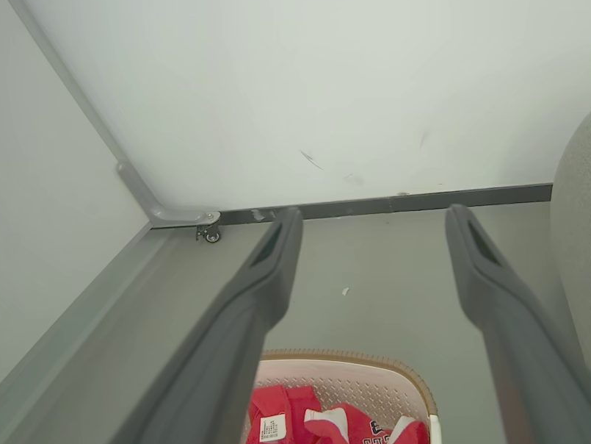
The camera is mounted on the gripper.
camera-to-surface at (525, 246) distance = 61.6 centimetres
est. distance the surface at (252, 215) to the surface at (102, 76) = 42.9 centimetres
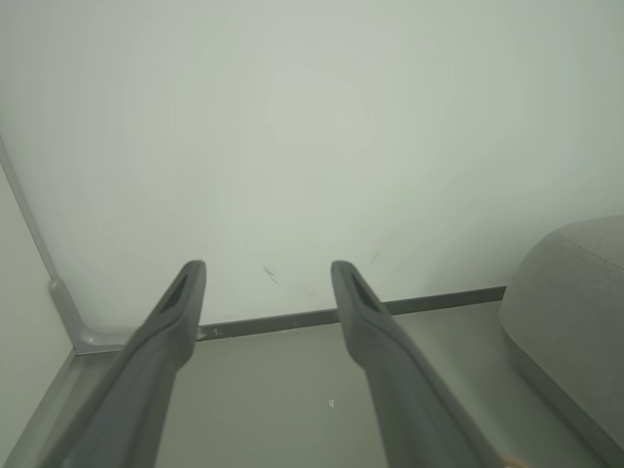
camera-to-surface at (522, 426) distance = 57.8 centimetres
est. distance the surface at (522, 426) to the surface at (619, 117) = 69.0 centimetres
